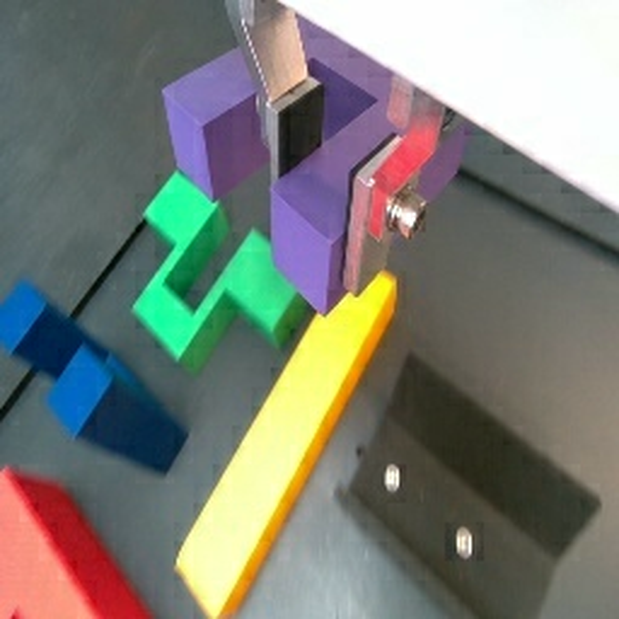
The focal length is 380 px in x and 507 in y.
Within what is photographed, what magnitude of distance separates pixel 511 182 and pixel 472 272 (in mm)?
67

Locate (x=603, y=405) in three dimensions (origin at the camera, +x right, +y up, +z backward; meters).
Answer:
(0.204, -0.047, -0.254)

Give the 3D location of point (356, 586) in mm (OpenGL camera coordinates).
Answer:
(35, -133, -244)

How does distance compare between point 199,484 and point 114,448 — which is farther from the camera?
point 199,484

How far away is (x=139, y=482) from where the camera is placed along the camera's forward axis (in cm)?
29.3

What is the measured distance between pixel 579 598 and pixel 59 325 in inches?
13.71

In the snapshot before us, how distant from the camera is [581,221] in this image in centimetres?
28.8

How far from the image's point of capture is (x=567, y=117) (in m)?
0.061

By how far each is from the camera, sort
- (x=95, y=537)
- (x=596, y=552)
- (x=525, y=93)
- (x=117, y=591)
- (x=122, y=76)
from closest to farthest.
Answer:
1. (x=525, y=93)
2. (x=596, y=552)
3. (x=117, y=591)
4. (x=95, y=537)
5. (x=122, y=76)

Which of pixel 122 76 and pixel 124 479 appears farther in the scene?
pixel 122 76

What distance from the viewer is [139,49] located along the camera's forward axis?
14.20 inches

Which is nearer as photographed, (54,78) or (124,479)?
(124,479)

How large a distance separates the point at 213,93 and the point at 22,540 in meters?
0.236

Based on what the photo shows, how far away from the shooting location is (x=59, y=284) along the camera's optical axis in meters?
0.344

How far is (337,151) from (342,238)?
36 mm

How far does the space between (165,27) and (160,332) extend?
23.5cm

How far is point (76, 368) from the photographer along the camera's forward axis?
217 mm

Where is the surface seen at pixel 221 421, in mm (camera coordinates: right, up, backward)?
(-63, -65, -297)

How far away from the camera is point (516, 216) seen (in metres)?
0.312

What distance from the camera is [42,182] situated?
0.332 m

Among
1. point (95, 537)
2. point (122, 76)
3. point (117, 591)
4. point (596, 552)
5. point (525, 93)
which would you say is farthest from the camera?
point (122, 76)

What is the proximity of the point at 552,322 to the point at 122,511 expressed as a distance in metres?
0.341

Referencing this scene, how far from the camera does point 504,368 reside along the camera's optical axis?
273 millimetres
